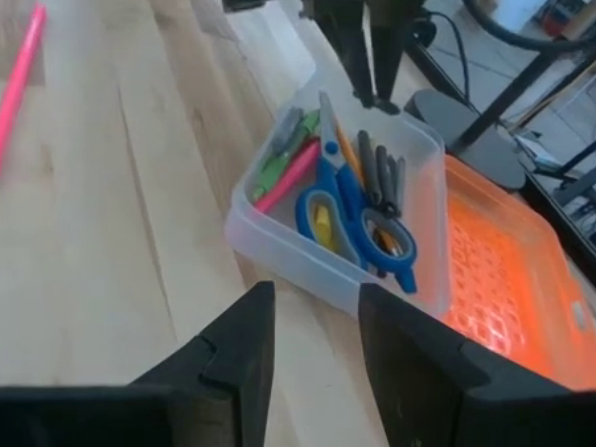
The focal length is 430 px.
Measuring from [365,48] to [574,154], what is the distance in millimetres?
3620

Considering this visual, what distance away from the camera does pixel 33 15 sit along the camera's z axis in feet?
0.905

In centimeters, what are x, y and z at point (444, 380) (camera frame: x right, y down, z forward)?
(2.2, 2.3, 6.4)

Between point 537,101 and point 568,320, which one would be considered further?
point 537,101

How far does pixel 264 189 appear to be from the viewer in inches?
10.35

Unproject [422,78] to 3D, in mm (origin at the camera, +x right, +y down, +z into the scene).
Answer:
(174, -203, 609)

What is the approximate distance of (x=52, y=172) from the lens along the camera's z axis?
212mm

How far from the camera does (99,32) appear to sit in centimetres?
30.6

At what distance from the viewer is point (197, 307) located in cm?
20.6

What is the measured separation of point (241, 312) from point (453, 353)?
0.039 metres

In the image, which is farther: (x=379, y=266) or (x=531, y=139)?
(x=531, y=139)

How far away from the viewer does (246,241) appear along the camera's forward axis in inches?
8.96

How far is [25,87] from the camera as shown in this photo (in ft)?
0.780

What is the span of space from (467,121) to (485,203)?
13.4 cm

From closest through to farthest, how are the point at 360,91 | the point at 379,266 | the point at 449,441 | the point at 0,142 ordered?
the point at 449,441 → the point at 0,142 → the point at 379,266 → the point at 360,91

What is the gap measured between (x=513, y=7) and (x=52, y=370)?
5.344m

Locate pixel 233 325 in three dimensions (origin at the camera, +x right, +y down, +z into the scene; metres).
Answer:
(-0.012, 0.019, 0.079)

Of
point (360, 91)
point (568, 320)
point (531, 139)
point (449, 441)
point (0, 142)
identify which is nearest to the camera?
point (449, 441)

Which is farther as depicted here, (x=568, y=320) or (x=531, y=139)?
(x=531, y=139)

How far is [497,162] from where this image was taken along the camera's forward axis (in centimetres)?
46.7

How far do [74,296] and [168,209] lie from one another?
73 mm

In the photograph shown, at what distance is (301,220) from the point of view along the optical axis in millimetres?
256

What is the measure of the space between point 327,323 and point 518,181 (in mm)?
324
